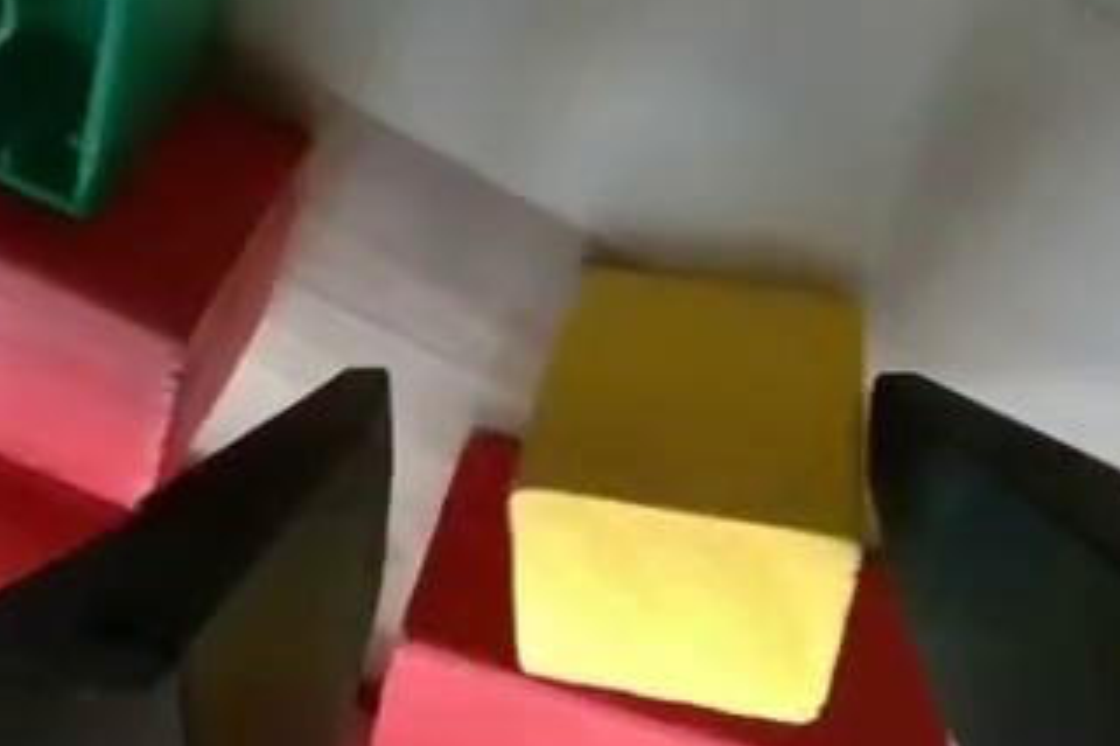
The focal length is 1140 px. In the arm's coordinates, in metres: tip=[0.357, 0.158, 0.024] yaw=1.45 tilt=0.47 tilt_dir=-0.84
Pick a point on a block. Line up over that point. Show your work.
Block: pixel (691, 488)
Going straight down, the gripper lands at: (639, 418)
Offset right in the picture ≈ 0.007 m
Offset up in the picture ≈ 0.007 m (measured in the arm's xy plane; from this camera angle, the point appears below the landing spot)
Picture right, in the arm's axes = (cos(yaw), sin(yaw)) = (cos(1.45), sin(1.45)) = (0.121, 0.993)
Picture up, in the arm's axes = (-sin(yaw), cos(yaw)) = (-0.993, 0.121)
Move = offset right × picture right + offset up × picture up = 0.007 × (0.121, 0.993) + 0.007 × (-0.993, 0.121) = (-0.006, 0.008) m
Goal = tip + move = (0.357, 0.158) + (-0.006, 0.008) = (0.351, 0.166) m
Length of the move = √((-0.006)² + 0.008²) = 0.010 m
Already lined up (within 0.02 m)? 0.010 < 0.02, so yes
